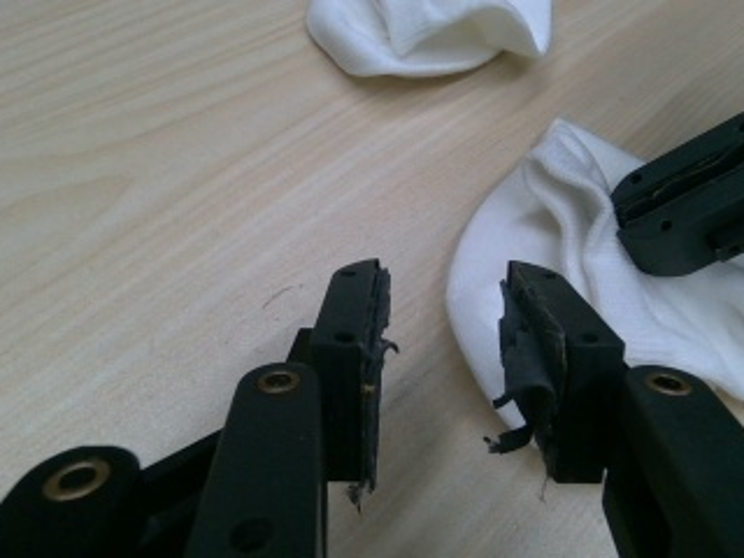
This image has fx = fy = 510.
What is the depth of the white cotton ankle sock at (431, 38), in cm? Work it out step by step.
Real span: about 8.7 cm
Endpoints: (315, 38), (549, 38)
Span in the image = 549 - 315 = 234 px
Depth = focal length * real span / span in the image = 510 * 8.7 / 234 = 19.0 cm
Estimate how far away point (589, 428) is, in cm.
7.3
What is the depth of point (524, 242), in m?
0.137
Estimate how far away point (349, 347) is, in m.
0.072
